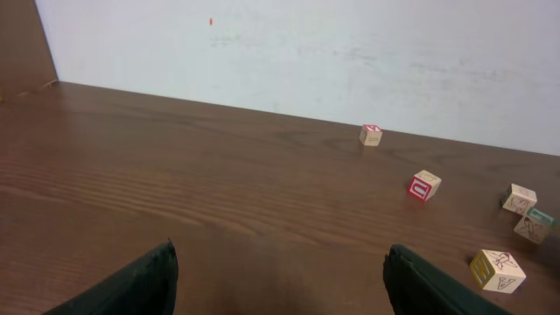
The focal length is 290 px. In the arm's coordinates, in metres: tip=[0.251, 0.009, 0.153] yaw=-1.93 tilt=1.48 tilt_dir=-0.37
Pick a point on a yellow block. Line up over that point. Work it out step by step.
Yellow block: pixel (498, 270)
Spot straight below the gripper: below the picture
Gap right in the picture ≈ 0.233 m
Gap up in the picture ≈ 0.117 m
Picture right, in the arm's axes = (cos(yaw), sin(yaw)) = (cos(-1.93), sin(-1.93)) = (-0.352, -0.936)
Picture up, in the arm's axes = (-sin(yaw), cos(yaw)) = (0.936, -0.352)
Move = gap right × picture right + gap up × picture up = 0.233 × (-0.352, -0.936) + 0.117 × (0.936, -0.352) = (0.027, -0.259) m
Goal = tip + move = (0.251, 0.009) + (0.027, -0.259) = (0.278, -0.250) m
Length of the move = √(0.027² + (-0.259)²) = 0.260 m
Lined up to begin with (within 0.02 m)? 0.260 ≥ 0.02, so no
